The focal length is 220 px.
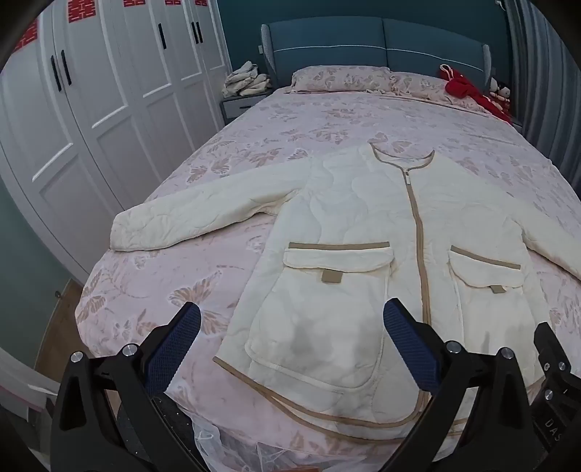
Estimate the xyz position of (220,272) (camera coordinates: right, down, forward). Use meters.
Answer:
(-0.112, 0.059, 0.344)

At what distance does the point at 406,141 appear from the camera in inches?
23.53

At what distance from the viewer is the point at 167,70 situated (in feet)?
3.259

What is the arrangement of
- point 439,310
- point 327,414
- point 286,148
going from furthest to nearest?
point 286,148 → point 439,310 → point 327,414

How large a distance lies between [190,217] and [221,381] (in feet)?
1.022

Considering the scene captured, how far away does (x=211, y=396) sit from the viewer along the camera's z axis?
207mm

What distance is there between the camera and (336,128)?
2.334 feet

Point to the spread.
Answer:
[206,266]

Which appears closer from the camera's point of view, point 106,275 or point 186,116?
point 106,275

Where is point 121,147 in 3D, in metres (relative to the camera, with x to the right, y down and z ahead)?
(-0.892, -0.464, 0.861)

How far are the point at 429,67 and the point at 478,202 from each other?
1.546 metres

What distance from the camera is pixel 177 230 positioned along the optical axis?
1.328 feet

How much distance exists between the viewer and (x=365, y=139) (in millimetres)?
625

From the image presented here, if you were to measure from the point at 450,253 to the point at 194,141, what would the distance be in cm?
168.1

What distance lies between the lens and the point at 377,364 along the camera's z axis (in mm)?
205

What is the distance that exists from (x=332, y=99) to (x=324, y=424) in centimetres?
129.8

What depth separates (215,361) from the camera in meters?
0.214

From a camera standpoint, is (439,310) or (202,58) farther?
(202,58)
